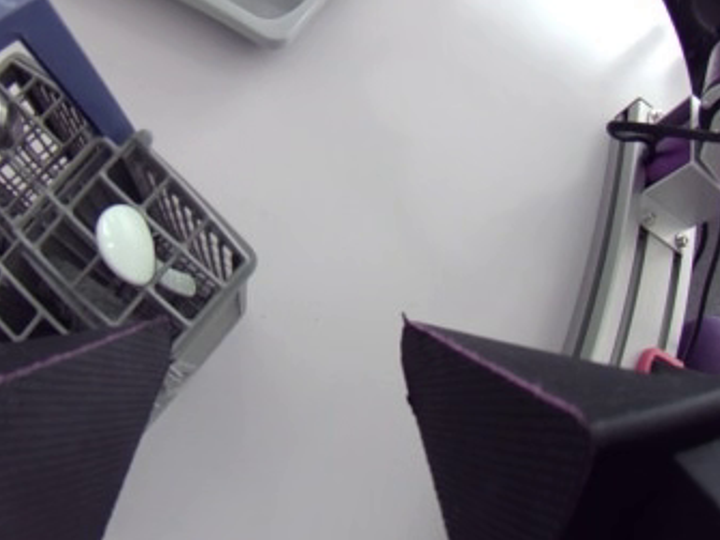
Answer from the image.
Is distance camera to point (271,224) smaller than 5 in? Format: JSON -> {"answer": false}
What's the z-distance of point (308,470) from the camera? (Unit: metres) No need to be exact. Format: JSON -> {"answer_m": 0.27}
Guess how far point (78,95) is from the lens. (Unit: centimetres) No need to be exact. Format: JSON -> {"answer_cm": 12}
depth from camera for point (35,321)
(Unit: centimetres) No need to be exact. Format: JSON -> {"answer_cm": 14}
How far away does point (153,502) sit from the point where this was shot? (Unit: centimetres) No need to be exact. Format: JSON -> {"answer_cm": 24}
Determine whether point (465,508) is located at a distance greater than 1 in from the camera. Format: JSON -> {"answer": true}
